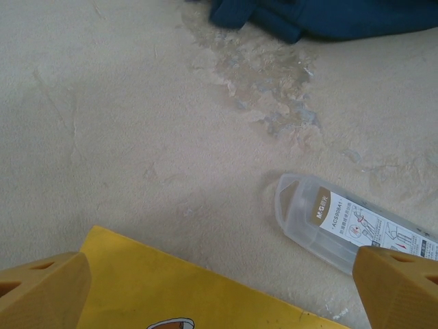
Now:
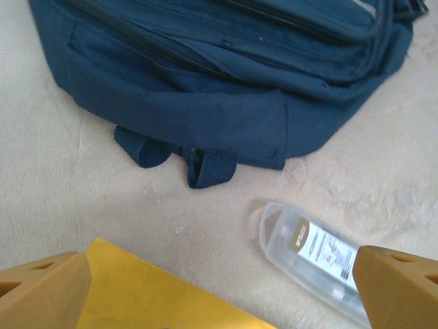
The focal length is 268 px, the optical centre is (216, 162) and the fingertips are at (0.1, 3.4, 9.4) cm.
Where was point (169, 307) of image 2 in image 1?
[181, 294]
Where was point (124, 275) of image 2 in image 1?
[129, 263]
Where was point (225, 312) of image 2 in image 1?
[244, 295]
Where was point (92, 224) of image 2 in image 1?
[94, 214]
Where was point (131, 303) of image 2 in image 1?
[139, 293]
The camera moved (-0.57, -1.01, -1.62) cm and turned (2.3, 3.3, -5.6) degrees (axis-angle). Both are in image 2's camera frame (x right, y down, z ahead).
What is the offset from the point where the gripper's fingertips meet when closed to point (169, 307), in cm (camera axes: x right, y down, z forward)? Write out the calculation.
Same point in image 1: (181, 294)
Lens distortion: small
Corrected for the turn = (181, 294) rotated by (-2.3, -3.3, 5.6) degrees = (151, 304)
Parallax in x = 151 − 169 = -18 px
Pixels from centre = 151 − 216 = -65 px
Depth = (focal length × move right − pixels from centre × move ahead) / parallax = (268 × (-0.57) − (-65) × (-1.62)) / (-18) = (-152.76 − 105.3) / (-18) = -258.06 / (-18) = 14.3 cm
Right of the camera = (x − centre x) × depth / focal length = (169 − 216) × 14.3 / 268 = -2.5 cm
Down from the camera = (y − centre y) × depth / focal length = (307 − 162) × 14.3 / 268 = 7.7 cm
From the fingertips = (right, down, depth) − fingertips = (-2.5, 7.7, 14.3) − (0.1, 3.4, 9.4) = (-2.6, 4.3, 4.9) cm
Between the fingers? no
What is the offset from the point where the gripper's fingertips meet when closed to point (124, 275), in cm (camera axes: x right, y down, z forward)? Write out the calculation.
Same point in image 1: (129, 263)
Lens distortion: small
Corrected for the turn = (129, 263) rotated by (-2.3, -3.3, 5.6) degrees = (100, 268)
Parallax in x = 100 − 124 = -24 px
Pixels from centre = 100 − 216 = -116 px
Depth = (focal length × move right − pixels from centre × move ahead) / parallax = (268 × (-0.57) − (-116) × (-1.62)) / (-24) = (-152.76 − 187.92) / (-24) = -340.68 / (-24) = 14.2 cm
Right of the camera = (x − centre x) × depth / focal length = (124 − 216) × 14.2 / 268 = -4.9 cm
Down from the camera = (y − centre y) × depth / focal length = (275 − 162) × 14.2 / 268 = 6.0 cm
From the fingertips = (right, down, depth) − fingertips = (-4.9, 6.0, 14.2) − (0.1, 3.4, 9.4) = (-5.0, 2.6, 4.8) cm
Between the fingers? no
